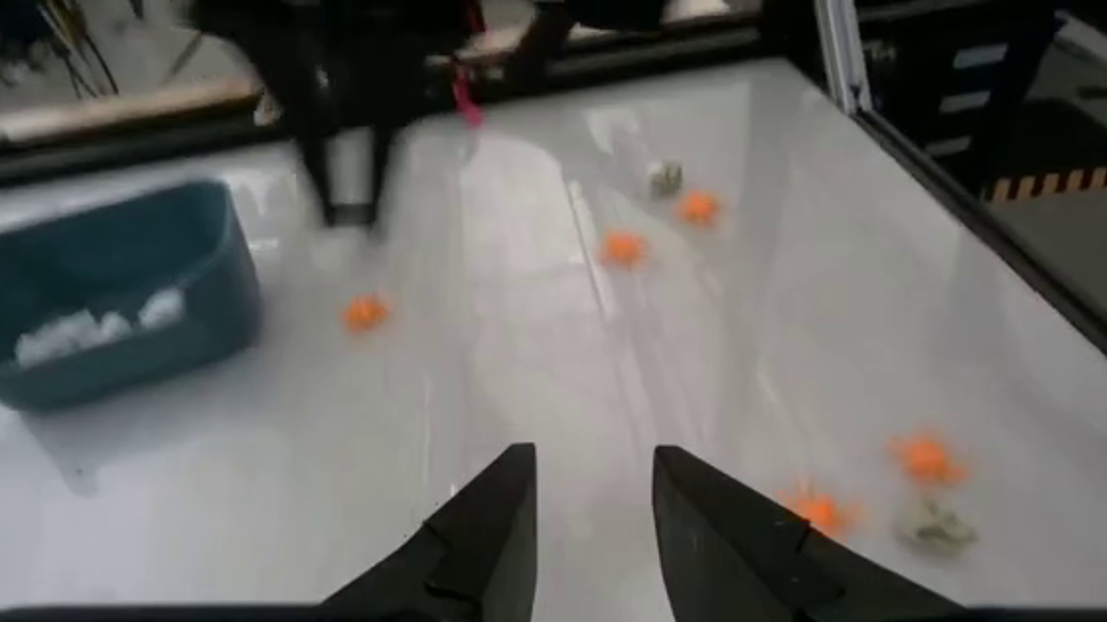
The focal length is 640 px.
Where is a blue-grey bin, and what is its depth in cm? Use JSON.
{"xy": [91, 259], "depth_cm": 38.1}
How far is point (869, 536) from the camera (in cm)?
23.3
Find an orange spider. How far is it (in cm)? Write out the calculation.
Location: (920, 453)
Opposite edges: (910, 439), (945, 484)
Span in the image = √((945 - 910)² + (484 - 439)²) = 57 px
Actual span ≈ 2.1 cm
Distance from the camera = focal length · actual span / span in the image = 640 · 2.1 / 57 = 23.6 cm
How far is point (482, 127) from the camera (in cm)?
49.4
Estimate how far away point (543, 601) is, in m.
0.230
